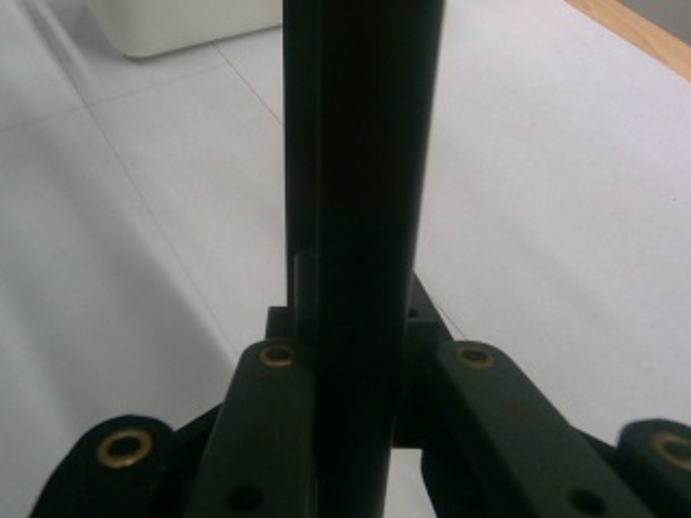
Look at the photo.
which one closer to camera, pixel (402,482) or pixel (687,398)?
Pixel (402,482)
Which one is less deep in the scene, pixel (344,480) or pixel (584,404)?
Pixel (344,480)
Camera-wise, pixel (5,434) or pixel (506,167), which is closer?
Pixel (5,434)
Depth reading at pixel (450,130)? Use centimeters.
29.9 cm
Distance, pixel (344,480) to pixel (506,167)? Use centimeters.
24.8 cm
